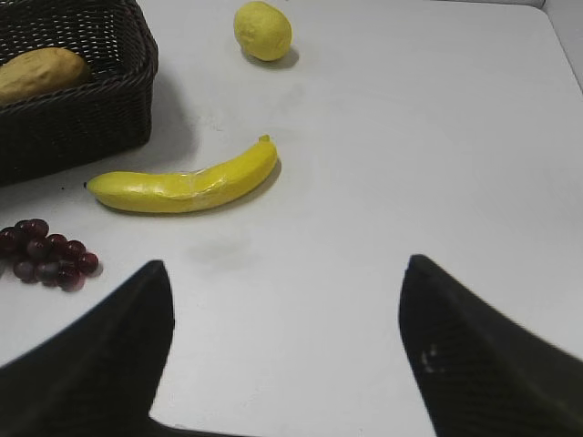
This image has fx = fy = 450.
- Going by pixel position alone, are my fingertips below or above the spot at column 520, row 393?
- In the image, the fingertips are above the spot at column 520, row 393.
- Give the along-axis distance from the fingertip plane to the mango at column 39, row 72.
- Along the tool axis, the mango at column 39, row 72 sits beyond the tool tip by 37.6 cm.
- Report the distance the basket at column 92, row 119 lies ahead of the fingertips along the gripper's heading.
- In the pointing direction, the distance still to close between the jaws and the basket at column 92, row 119 is 32.9 cm.
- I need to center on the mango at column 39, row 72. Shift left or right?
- In the photo, the mango at column 39, row 72 is found to the left of the gripper.
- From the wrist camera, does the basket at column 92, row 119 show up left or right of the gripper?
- Relative to the end effector, the basket at column 92, row 119 falls on the left.
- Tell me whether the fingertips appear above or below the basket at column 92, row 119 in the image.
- In the image, the fingertips are below the basket at column 92, row 119.
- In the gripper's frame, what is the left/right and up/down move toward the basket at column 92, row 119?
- To center the basket at column 92, row 119 on the tool axis, the gripper moves 18.2 cm left and 3.3 cm down.
